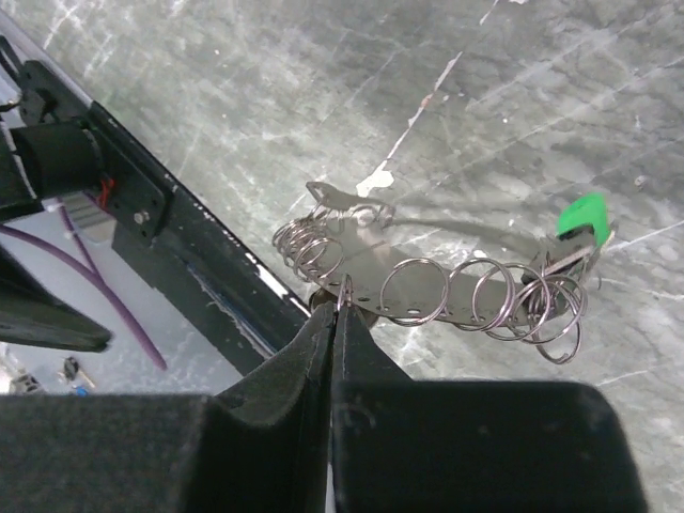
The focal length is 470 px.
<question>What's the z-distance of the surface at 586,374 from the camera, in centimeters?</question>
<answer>27.8</answer>
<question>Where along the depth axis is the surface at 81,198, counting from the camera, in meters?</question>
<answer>0.473</answer>
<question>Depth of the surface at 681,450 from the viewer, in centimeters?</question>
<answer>26.5</answer>
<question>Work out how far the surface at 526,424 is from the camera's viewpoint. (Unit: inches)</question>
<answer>1.2</answer>
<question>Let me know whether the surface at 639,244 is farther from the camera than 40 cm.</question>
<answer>no</answer>
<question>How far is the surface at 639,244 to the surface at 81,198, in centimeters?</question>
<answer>48.3</answer>
